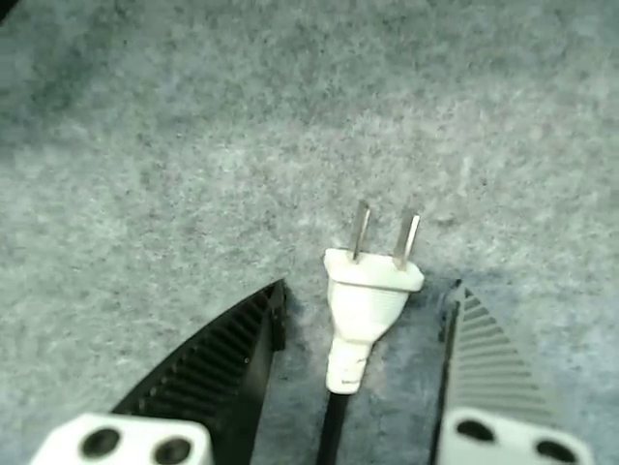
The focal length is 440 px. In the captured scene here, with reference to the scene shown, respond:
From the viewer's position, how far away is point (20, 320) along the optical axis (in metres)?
0.119

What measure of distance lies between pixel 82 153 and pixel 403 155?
0.082 meters

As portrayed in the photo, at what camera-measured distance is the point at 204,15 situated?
10.7 cm

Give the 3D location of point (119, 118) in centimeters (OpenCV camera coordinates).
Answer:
(-4.8, -2.9, 11.0)

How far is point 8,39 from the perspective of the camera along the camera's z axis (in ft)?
0.348

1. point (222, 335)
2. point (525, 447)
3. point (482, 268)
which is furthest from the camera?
point (482, 268)

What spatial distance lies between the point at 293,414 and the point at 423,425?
0.038m

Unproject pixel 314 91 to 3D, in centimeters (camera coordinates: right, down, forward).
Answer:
(0.1, -3.6, 11.1)

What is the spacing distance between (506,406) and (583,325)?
61mm

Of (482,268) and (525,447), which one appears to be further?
(482,268)

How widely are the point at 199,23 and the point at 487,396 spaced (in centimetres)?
10.5

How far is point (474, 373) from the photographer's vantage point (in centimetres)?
8.9

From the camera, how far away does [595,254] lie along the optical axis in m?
0.121

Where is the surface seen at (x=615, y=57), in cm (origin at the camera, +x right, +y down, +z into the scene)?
(7.8, -4.5, 11.1)

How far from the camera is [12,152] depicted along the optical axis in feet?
0.363

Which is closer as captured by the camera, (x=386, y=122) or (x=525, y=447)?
(x=525, y=447)

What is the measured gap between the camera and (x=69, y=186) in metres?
0.113

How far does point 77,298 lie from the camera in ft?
0.388

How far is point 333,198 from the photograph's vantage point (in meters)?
0.116

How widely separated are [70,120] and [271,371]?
0.084 meters

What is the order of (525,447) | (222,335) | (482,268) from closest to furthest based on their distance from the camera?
(525,447), (222,335), (482,268)

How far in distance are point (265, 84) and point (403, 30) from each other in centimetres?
3.7

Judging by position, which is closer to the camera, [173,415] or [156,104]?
[173,415]
